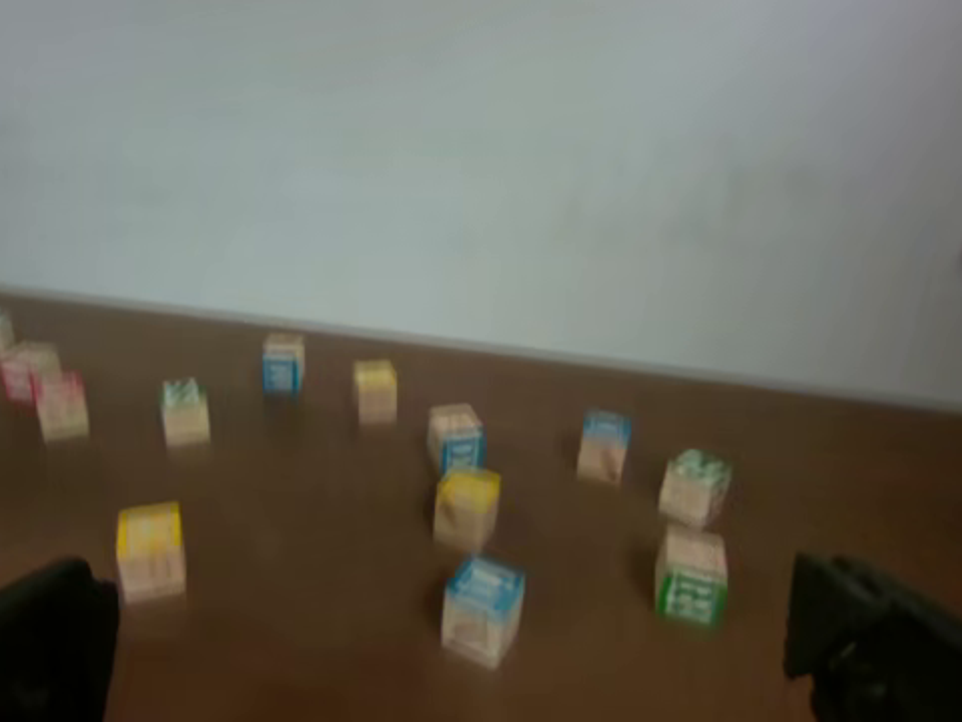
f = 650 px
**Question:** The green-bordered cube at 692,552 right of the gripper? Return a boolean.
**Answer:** true

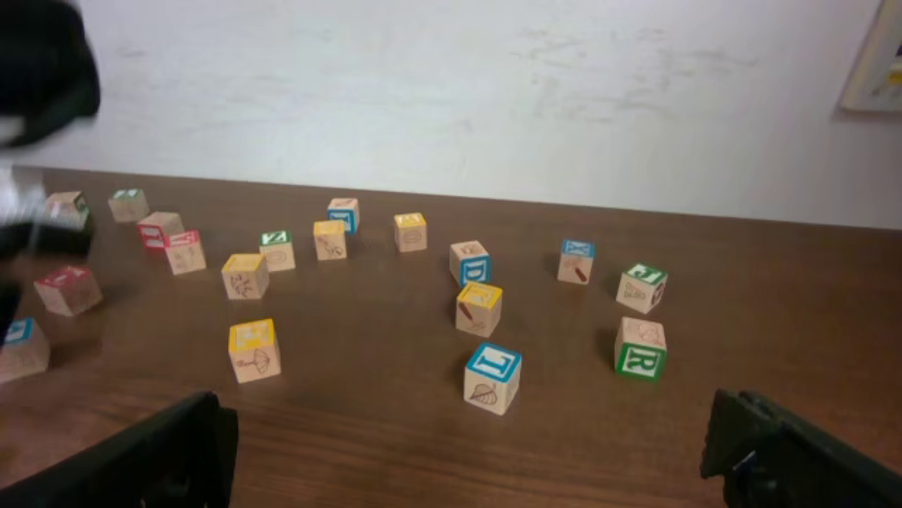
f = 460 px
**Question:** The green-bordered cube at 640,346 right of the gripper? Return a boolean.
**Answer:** true

